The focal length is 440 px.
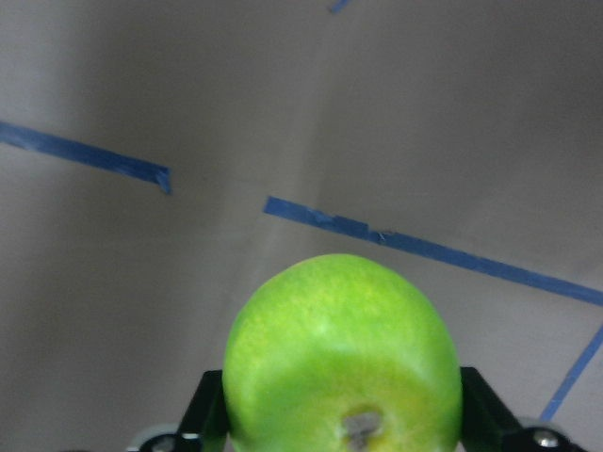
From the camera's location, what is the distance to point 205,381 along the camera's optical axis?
141 millimetres

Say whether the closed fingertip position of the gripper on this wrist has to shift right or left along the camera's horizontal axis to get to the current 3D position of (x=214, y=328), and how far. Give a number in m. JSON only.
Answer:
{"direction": "left", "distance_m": 0.065}

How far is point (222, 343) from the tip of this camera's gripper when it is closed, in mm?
119

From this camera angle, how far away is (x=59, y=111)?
20.3 centimetres

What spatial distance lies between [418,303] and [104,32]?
0.177 metres

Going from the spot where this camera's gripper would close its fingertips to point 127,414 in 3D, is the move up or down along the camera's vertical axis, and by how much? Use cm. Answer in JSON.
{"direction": "down", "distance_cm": 5.9}

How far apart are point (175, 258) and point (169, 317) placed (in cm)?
3.8

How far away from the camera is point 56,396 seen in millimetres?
260

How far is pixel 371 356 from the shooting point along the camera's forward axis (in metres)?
0.127

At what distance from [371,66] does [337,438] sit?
0.167 meters

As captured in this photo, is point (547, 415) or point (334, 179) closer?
point (334, 179)

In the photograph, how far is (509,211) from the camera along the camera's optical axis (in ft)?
0.835

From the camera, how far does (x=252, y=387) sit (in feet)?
0.433

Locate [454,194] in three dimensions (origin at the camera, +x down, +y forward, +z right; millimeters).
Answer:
(-19, 246, 85)

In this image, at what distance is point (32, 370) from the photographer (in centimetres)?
25.1

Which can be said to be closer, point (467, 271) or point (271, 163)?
point (271, 163)

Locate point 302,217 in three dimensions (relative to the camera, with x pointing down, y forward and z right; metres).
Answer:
(-0.006, 0.239, -0.001)

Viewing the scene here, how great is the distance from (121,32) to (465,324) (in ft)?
0.830

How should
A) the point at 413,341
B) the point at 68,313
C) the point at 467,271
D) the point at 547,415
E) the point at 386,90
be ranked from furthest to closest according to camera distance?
the point at 547,415, the point at 467,271, the point at 68,313, the point at 386,90, the point at 413,341

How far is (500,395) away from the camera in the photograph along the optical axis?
30.7 centimetres

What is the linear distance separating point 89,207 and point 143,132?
0.049 m

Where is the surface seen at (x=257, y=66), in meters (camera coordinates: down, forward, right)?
(-0.077, 0.208, -0.022)

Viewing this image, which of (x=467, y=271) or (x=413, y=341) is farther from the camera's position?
(x=467, y=271)

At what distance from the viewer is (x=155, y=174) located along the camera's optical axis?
22.0cm

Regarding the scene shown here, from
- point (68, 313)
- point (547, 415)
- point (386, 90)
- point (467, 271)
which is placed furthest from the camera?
point (547, 415)

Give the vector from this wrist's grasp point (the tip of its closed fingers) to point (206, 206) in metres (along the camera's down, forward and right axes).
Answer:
(-0.069, 0.069, -0.063)

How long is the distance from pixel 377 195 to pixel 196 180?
9.7 cm
